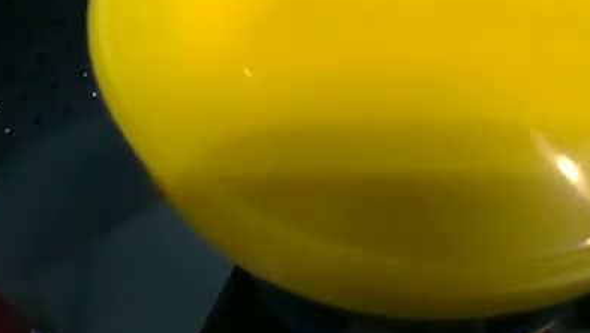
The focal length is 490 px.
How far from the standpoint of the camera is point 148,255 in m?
0.347

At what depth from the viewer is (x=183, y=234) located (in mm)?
358

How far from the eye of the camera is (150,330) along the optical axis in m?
0.304

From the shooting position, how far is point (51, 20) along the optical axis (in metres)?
0.437

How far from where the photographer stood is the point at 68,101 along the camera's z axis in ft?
1.544

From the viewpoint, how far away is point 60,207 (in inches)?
15.43

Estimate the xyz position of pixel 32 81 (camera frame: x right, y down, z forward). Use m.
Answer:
(-0.217, -0.070, 0.448)

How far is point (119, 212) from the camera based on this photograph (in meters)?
0.382

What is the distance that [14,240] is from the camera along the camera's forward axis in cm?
37.1

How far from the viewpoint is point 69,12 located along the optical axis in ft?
1.451
